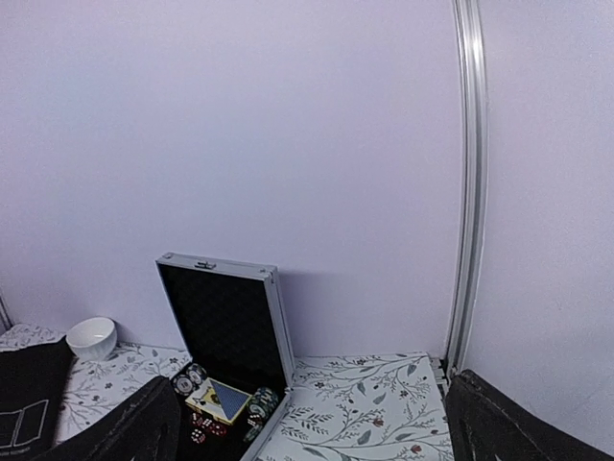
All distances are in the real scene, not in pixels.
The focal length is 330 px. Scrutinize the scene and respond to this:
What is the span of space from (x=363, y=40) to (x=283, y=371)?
1.635ft

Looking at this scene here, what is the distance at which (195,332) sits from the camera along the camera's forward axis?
504 millimetres

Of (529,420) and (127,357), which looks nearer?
(529,420)

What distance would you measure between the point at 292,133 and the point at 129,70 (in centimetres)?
31.0

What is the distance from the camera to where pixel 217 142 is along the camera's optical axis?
18.99 inches

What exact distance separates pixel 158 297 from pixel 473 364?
1.928ft

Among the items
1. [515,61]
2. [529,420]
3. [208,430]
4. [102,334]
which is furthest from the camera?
[102,334]

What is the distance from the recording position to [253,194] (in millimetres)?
502

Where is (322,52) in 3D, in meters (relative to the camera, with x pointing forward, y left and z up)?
(0.427, -0.020, 0.254)

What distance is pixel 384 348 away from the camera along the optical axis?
56.4 cm

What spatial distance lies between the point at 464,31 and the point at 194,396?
2.270ft

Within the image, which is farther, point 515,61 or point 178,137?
point 178,137

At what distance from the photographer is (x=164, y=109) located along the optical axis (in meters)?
0.47

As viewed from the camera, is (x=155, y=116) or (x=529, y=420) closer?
(x=529, y=420)

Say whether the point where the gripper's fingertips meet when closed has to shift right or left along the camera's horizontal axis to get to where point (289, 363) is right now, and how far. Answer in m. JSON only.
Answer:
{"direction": "left", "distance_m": 0.030}

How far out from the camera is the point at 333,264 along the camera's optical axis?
52.4 cm

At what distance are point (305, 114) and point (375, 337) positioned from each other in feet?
1.30

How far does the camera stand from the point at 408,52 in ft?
1.36

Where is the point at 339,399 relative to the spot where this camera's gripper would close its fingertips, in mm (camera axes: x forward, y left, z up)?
(381, -47, -221)

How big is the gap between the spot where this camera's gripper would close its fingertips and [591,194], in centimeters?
26.7

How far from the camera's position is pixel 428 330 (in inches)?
21.46

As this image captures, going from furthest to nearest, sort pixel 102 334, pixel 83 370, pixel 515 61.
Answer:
pixel 102 334 > pixel 83 370 > pixel 515 61

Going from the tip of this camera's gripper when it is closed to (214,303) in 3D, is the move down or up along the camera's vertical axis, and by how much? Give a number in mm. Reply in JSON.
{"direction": "down", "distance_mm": 57}

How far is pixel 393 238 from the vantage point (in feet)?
1.64

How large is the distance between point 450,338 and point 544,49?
48.3 centimetres

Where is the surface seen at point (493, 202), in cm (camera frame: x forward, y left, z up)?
(41.1, -26.1, 3.7)

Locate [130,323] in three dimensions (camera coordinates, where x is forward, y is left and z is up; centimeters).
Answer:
(61.4, 38.3, -20.4)
